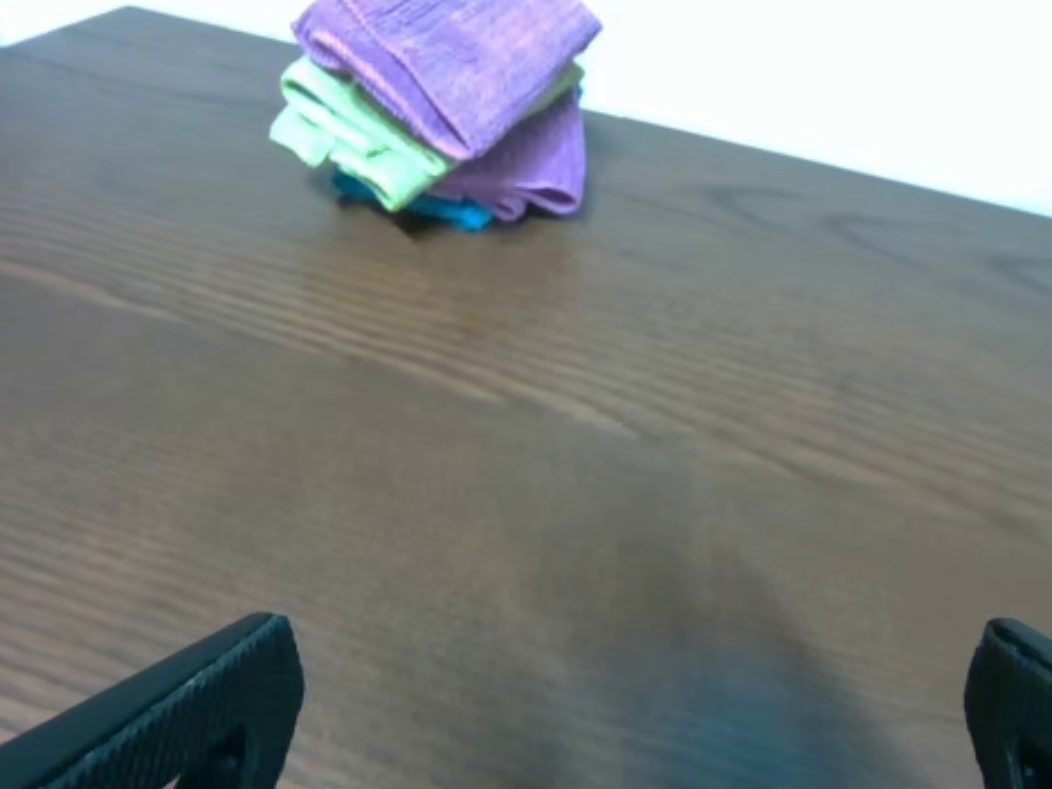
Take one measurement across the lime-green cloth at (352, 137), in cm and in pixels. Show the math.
Physical size ≈ 8.9 cm
Opposite edges: (283, 90), (425, 188)
Apparent size = √((425 − 283)² + (188 − 90)²) = 173 px
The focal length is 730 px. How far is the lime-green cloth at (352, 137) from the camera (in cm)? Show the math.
Distance = focal length × physical size / apparent size = 730 × 8.9 / 173 = 37.6 cm
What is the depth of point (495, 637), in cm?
24.7
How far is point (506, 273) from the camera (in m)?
0.405
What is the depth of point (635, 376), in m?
0.356
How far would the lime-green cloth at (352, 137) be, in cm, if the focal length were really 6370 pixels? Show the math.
Distance = focal length × physical size / apparent size = 6370 × 8.9 / 173 = 327.7 cm
